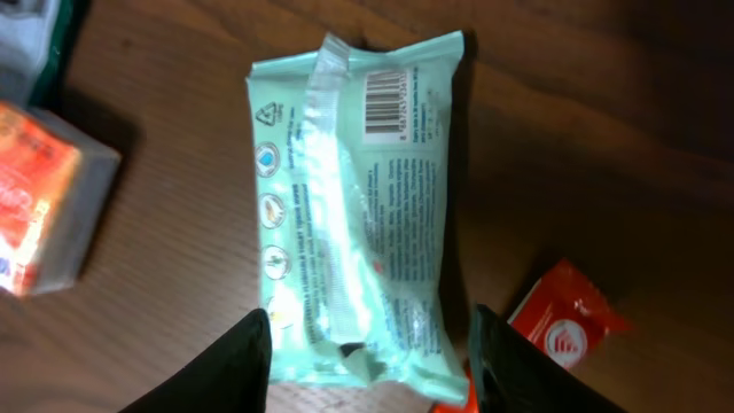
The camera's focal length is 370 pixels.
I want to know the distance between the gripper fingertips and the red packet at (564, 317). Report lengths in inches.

About 2.9 inches from the red packet at (564, 317).

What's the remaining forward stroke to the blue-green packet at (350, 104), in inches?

2.3 inches.

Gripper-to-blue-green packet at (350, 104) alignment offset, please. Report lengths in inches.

The move is 0.2 inches to the left and 1.9 inches up.

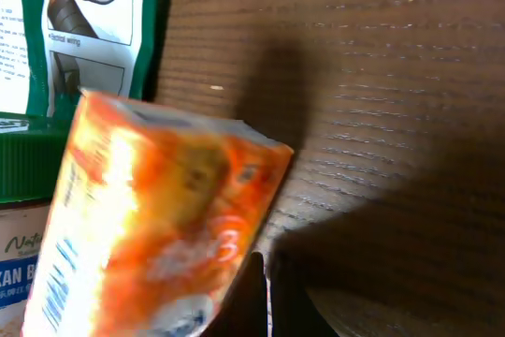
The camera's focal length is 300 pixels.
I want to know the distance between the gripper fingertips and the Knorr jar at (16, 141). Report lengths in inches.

About 3.4 inches from the Knorr jar at (16, 141).

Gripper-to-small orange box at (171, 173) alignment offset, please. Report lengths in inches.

The move is 0.7 inches to the left and 1.7 inches up.

